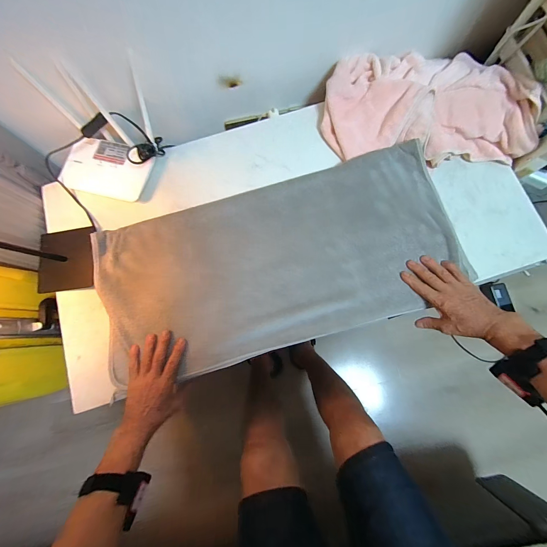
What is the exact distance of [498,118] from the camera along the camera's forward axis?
53.4 centimetres

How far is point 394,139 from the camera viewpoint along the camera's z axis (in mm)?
555

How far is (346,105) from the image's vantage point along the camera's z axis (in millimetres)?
558

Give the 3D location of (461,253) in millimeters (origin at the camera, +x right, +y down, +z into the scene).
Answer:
(377, -40, 521)

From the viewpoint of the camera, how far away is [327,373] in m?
0.71

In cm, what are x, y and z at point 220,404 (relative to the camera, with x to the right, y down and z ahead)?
(-20.1, 49.8, 98.6)

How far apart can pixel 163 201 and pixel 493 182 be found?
0.73 meters

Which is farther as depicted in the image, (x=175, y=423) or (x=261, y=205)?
(x=175, y=423)

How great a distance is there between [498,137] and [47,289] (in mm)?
1004

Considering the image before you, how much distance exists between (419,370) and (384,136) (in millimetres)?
805

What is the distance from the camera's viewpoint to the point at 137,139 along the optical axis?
579 mm

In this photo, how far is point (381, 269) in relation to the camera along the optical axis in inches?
20.63

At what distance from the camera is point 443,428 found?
913 millimetres

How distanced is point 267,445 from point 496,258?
59.7cm

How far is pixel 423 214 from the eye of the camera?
1.779ft

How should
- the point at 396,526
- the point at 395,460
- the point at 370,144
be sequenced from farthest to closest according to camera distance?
the point at 370,144, the point at 395,460, the point at 396,526

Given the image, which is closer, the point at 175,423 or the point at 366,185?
the point at 366,185

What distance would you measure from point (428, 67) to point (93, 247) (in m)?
0.79

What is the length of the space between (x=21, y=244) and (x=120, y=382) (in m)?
0.35

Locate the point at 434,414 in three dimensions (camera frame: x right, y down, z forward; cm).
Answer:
(57.8, 50.6, 93.4)

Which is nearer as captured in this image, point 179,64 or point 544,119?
point 544,119

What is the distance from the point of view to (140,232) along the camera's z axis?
546 millimetres

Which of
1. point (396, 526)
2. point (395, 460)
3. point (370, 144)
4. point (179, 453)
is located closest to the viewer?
point (396, 526)
